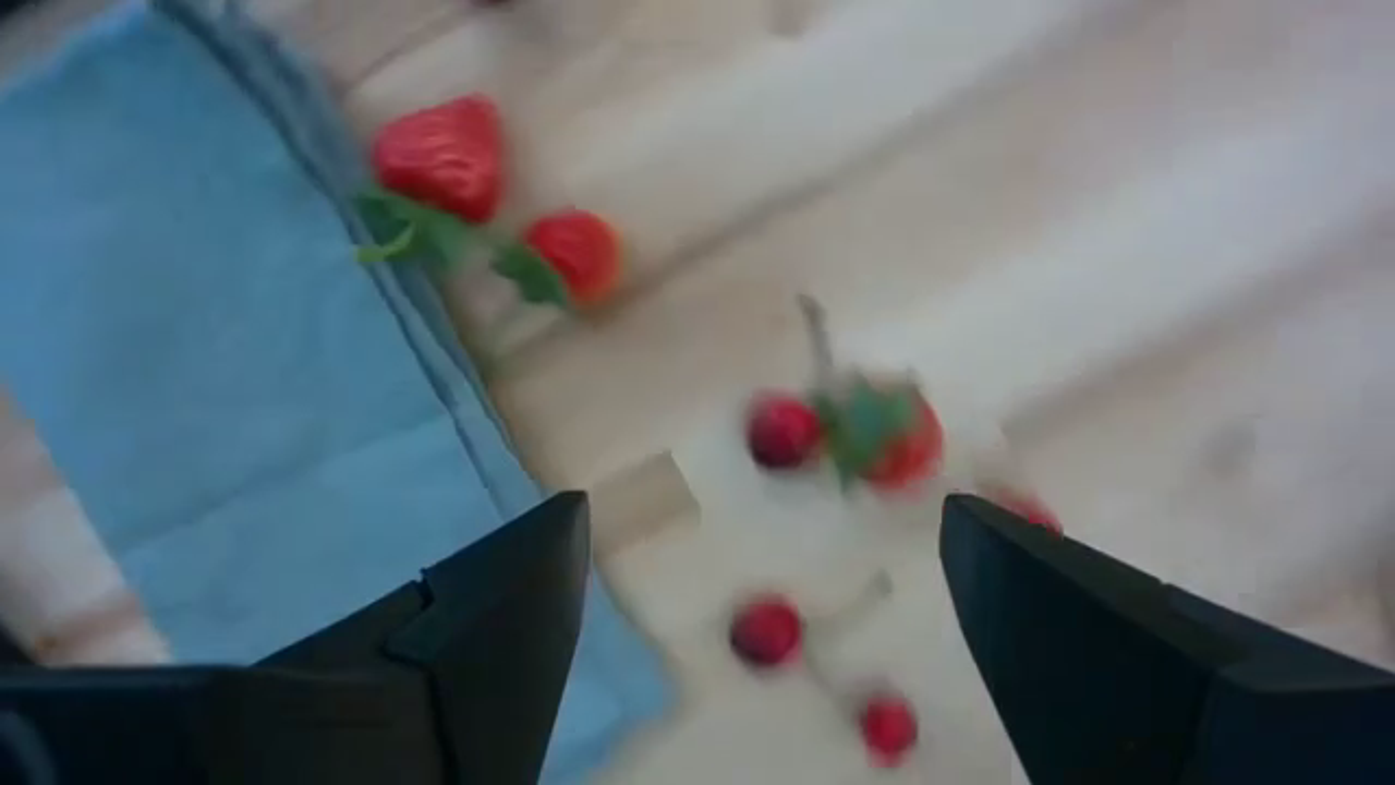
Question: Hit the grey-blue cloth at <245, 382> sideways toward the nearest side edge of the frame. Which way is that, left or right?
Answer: left

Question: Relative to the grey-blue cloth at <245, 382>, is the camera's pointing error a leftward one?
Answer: no

